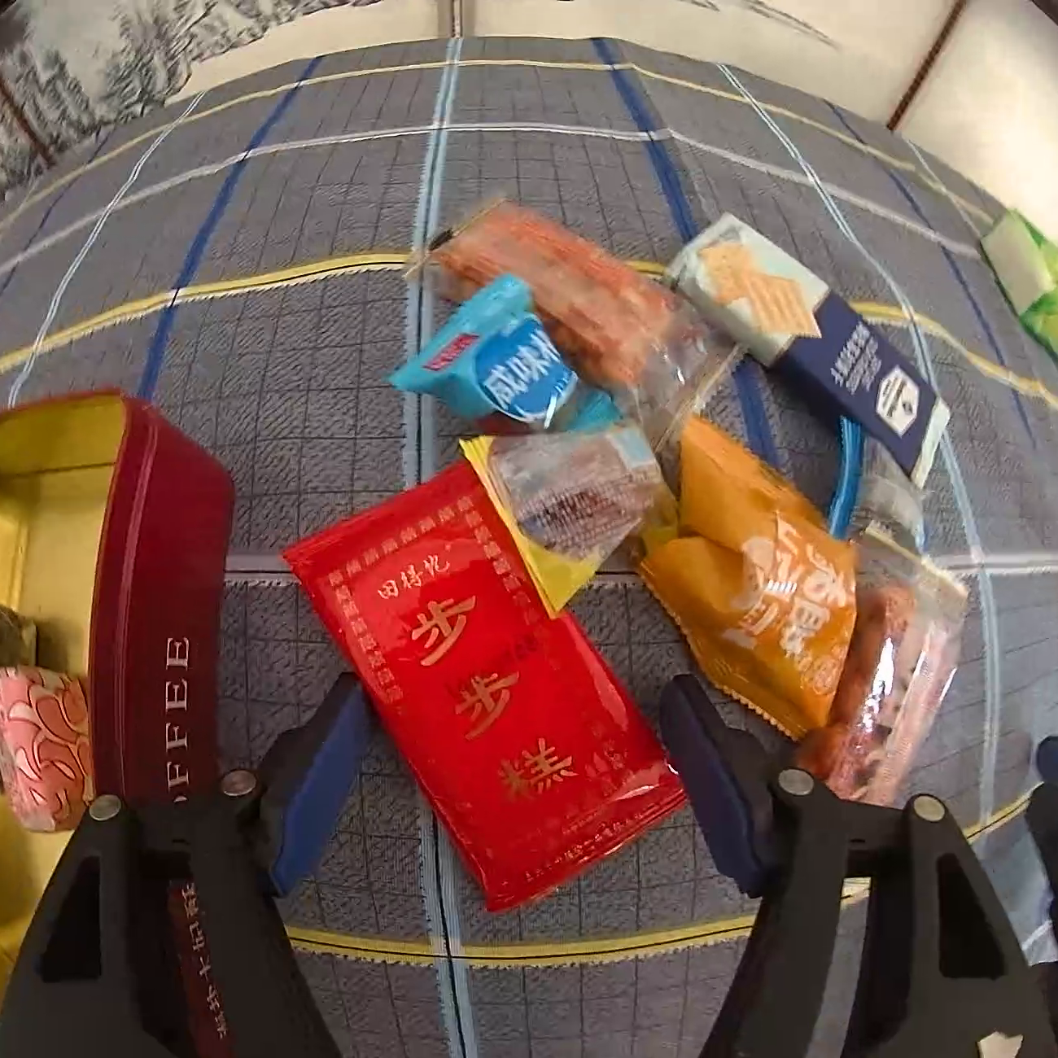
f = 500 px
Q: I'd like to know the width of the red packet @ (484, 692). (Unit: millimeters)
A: 51 mm or so.
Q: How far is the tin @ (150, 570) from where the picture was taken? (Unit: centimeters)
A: That's 9.1 cm.
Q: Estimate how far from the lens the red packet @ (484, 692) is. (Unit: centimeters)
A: Its depth is about 11.0 cm.
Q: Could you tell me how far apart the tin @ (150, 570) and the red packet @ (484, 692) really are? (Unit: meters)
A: 0.083 m or so.
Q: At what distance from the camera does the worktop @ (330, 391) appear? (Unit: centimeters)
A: It's 14.1 cm away.
